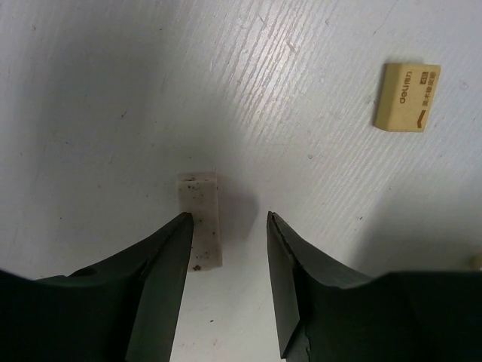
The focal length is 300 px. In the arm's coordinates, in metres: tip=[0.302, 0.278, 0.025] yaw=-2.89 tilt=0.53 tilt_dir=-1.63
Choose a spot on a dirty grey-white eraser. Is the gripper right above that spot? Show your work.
Dirty grey-white eraser: at (203, 215)
Where the gripper would land: (225, 205)
Offset right in the image ~ -0.012 m
Offset up in the image ~ 0.000 m
Image right, in the arm's axes = (cos(yaw), sin(yaw)) = (cos(-2.89), sin(-2.89)) = (-0.969, -0.249)
Image up, in the arm's axes = (-sin(yaw), cos(yaw)) = (0.249, -0.969)
Move = offset right * image right + offset up * image up = -0.012 * (-0.969, -0.249) + 0.000 * (0.249, -0.969) = (0.012, 0.003) m
Target = tip + move = (0.302, 0.278) + (0.012, 0.003) = (0.314, 0.281) m
Distance to move = sqrt(0.012**2 + 0.003**2) = 0.012 m
Lined up (within 0.02 m)? 0.012 < 0.02, so yes
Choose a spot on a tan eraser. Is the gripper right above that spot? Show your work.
Tan eraser: at (407, 97)
Where the gripper would land: (225, 205)
Offset right in the image ~ 0.087 m
Offset up in the image ~ 0.059 m
Image right, in the arm's axes = (cos(yaw), sin(yaw)) = (cos(-2.89), sin(-2.89)) = (-0.969, -0.249)
Image up, in the arm's axes = (-sin(yaw), cos(yaw)) = (0.249, -0.969)
Move = offset right * image right + offset up * image up = 0.087 * (-0.969, -0.249) + 0.059 * (0.249, -0.969) = (-0.070, -0.079) m
Target = tip + move = (0.302, 0.278) + (-0.070, -0.079) = (0.232, 0.199) m
Distance to move = sqrt((-0.070)**2 + (-0.079)**2) = 0.106 m
Lined up (within 0.02 m)? 0.106 >= 0.02, so no
